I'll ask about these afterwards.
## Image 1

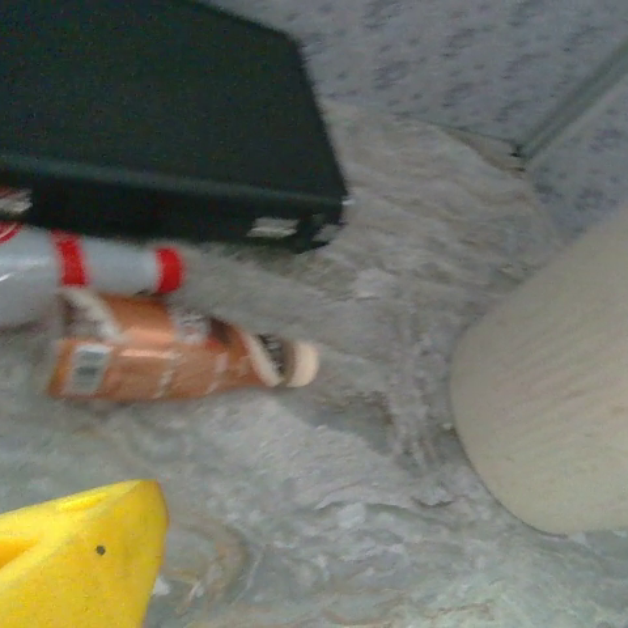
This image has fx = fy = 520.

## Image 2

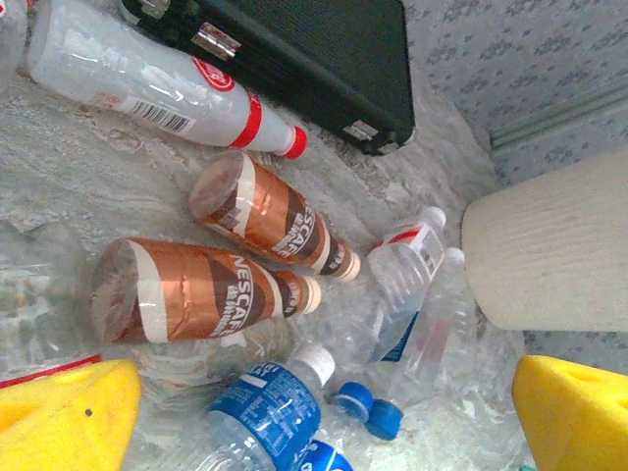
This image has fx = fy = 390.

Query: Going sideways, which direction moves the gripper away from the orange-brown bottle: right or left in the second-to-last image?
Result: Right.
